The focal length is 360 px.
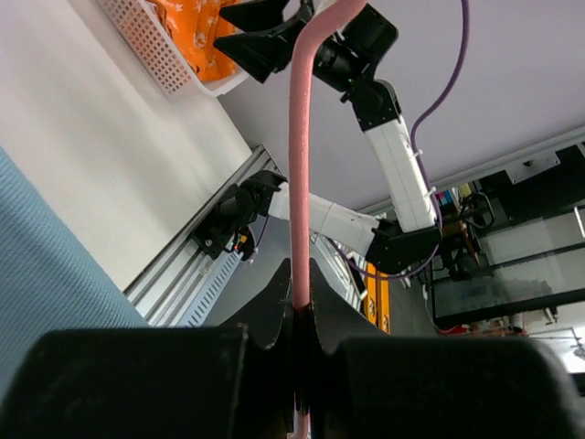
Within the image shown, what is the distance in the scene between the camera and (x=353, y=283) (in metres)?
1.186

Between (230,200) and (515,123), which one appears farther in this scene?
(515,123)

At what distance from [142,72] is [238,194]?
0.305 metres

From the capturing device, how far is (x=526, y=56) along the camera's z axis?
713 millimetres

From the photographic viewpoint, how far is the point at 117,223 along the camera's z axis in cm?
53.4

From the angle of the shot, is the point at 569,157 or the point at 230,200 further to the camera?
the point at 569,157

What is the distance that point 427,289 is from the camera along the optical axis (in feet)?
16.646

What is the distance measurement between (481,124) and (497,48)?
16.1 cm

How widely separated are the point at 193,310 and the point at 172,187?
226mm

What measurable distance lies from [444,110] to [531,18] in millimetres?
220

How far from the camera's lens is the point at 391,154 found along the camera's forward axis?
0.547m

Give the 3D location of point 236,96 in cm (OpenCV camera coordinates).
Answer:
(-15.6, -31.7, 91.3)

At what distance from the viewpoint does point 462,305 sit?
4.925 metres

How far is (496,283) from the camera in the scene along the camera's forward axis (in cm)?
485.3

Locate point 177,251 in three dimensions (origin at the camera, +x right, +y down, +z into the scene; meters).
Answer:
(-0.205, 0.053, 0.613)

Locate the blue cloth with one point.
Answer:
[46, 302]

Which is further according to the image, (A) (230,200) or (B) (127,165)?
(A) (230,200)

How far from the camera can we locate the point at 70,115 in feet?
1.727
